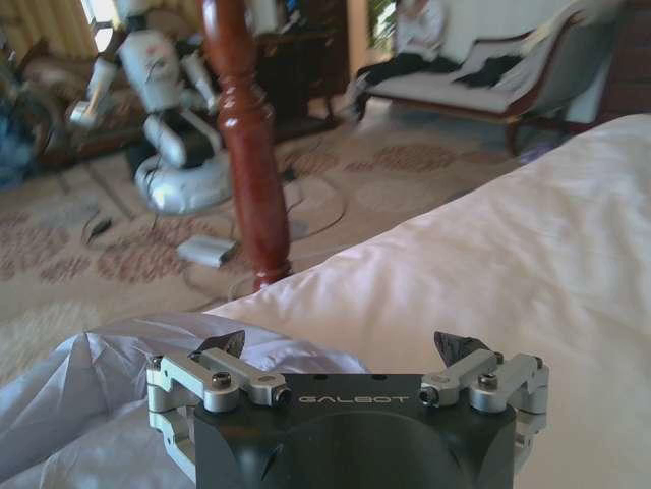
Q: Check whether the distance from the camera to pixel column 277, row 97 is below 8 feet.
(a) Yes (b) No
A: (b) No
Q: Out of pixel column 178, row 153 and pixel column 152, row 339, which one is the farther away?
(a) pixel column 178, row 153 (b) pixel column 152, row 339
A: (a) pixel column 178, row 153
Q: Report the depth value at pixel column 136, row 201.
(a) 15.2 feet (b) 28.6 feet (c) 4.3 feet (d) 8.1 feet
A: (d) 8.1 feet
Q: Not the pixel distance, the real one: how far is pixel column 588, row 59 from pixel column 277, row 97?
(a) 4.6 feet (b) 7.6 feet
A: (b) 7.6 feet
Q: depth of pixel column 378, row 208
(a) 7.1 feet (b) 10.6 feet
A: (a) 7.1 feet
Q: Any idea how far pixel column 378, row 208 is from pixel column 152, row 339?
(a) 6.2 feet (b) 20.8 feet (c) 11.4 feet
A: (a) 6.2 feet
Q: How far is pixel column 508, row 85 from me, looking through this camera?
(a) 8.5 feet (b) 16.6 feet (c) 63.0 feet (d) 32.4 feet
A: (a) 8.5 feet
